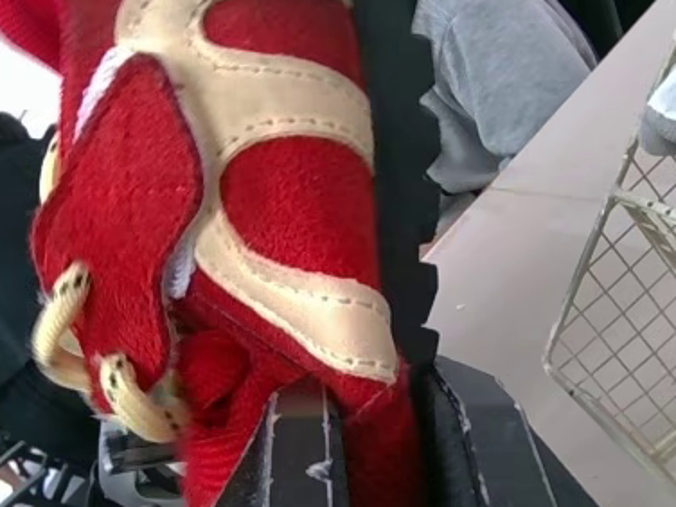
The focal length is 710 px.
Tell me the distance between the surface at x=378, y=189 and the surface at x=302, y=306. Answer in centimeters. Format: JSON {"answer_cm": 2.2}
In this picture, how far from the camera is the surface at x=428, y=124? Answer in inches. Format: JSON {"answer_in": 4.1}
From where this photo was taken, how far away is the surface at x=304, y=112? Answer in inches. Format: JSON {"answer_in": 3.5}
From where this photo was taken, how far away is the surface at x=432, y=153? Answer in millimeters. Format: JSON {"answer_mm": 103}
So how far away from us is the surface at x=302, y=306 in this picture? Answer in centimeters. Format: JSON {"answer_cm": 8.2}
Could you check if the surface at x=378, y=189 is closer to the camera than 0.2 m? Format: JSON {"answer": true}
